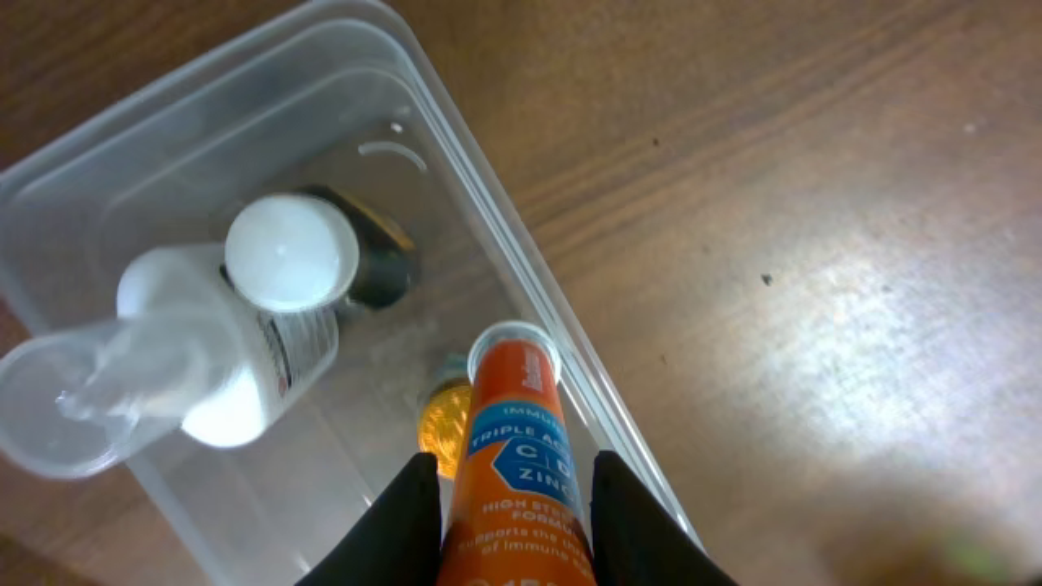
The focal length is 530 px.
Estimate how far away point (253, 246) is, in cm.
13.0
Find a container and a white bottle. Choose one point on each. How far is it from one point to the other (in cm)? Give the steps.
Container: pixel (153, 173), depth ≈ 16.5 cm
White bottle: pixel (201, 365), depth ≈ 14.1 cm
Offset in the image plane ≈ 6.5 cm
Depth offset = 16.5 - 14.1 = 2.4 cm
Straight-line distance = sqrt(offset in the image plane^2 + depth offset^2) = sqrt(6.5^2 + 2.4^2) = 6.9 cm
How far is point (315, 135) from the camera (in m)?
0.236
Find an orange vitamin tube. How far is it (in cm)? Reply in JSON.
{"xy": [515, 539], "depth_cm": 7.8}
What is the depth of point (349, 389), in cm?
25.6
